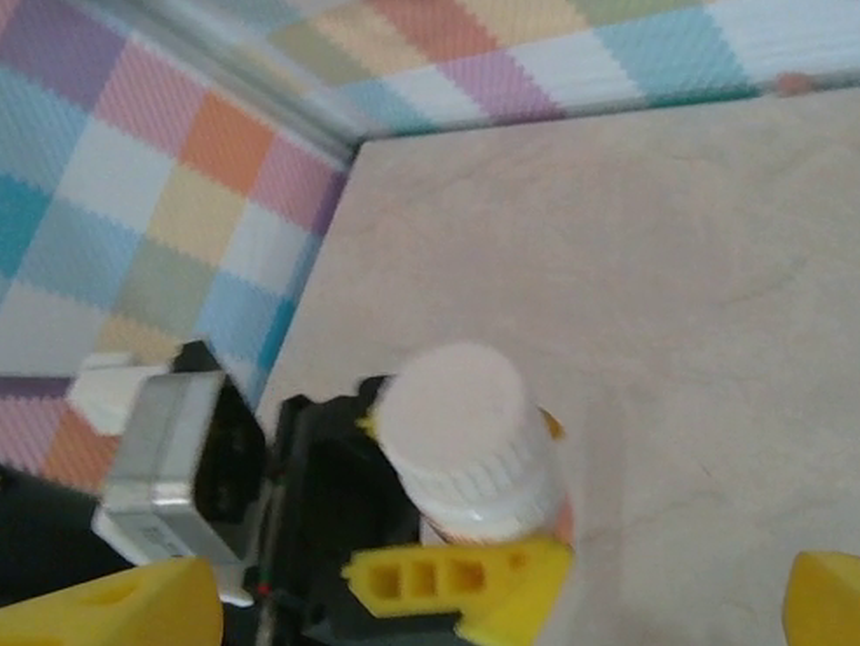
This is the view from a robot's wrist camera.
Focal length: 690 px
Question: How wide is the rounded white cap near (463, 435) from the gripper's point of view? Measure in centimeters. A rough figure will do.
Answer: 4 cm

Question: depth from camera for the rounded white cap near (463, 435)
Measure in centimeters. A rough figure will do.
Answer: 17 cm

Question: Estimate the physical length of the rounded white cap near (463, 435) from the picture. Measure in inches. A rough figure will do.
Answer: 2 in

